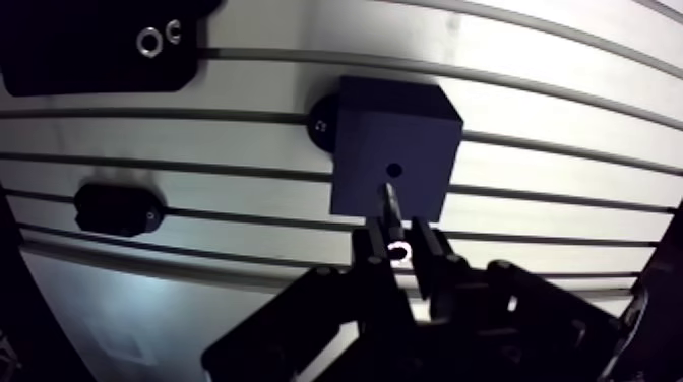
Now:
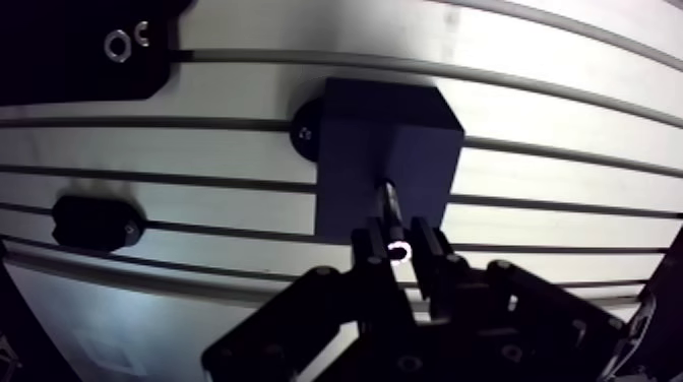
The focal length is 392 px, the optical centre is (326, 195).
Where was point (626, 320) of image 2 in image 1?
[620, 313]
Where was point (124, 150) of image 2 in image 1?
[149, 140]
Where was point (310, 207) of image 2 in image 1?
[326, 196]
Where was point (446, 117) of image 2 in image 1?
[448, 113]
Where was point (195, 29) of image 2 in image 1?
[222, 29]
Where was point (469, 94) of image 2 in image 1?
[469, 93]
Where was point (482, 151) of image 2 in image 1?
[480, 145]
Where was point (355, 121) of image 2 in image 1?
[368, 112]
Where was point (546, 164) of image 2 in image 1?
[540, 157]
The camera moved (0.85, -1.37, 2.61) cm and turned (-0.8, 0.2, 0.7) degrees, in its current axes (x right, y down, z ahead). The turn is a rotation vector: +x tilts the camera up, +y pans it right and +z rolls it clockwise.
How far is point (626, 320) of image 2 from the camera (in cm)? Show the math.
In image 1: (620, 313)
Lens distortion: too large to triangulate
Depth ~ 36.8 cm
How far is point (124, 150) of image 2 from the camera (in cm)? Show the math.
In image 1: (149, 140)
Lens distortion: too large to triangulate
Depth ~ 28.2 cm
